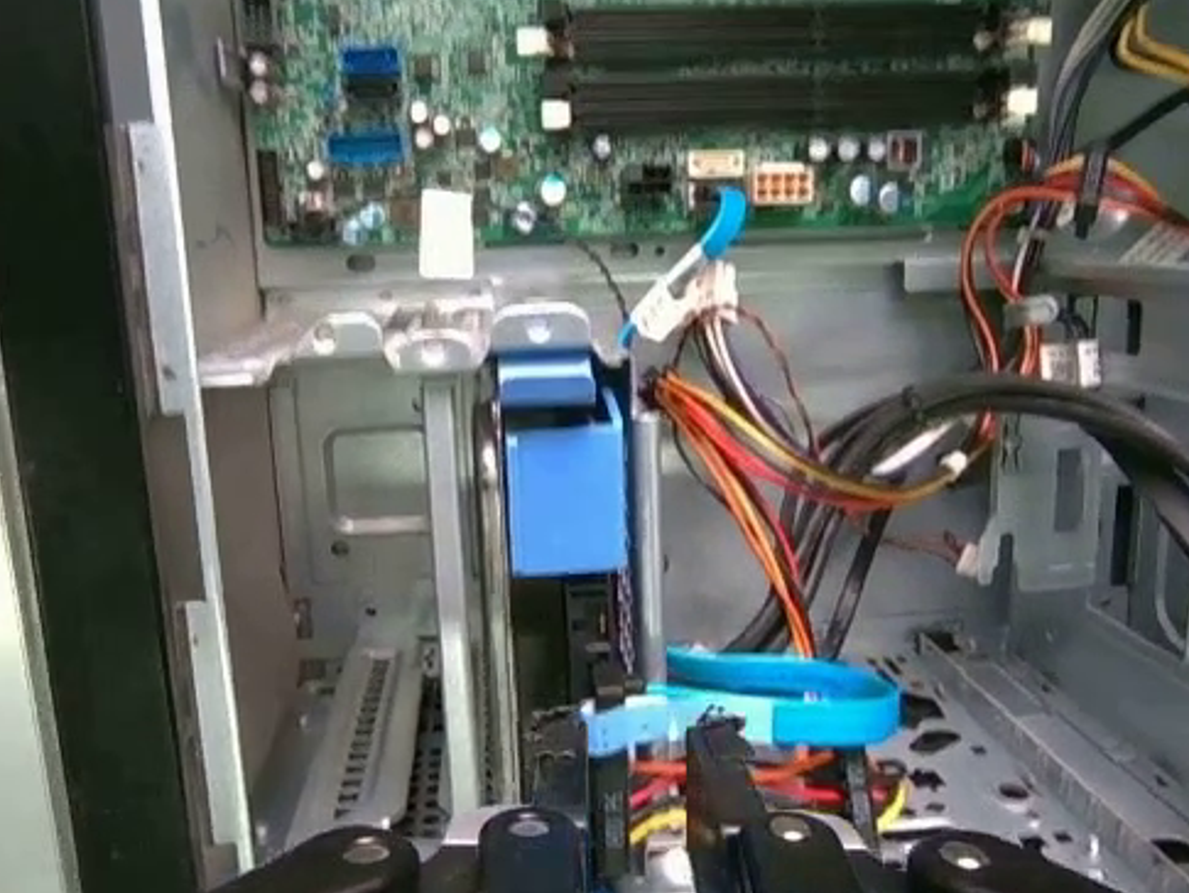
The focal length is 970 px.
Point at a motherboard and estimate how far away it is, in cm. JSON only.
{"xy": [565, 23], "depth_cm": 28.4}
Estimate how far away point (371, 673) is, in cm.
30.7
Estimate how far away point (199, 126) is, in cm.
24.7
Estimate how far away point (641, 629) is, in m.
0.185
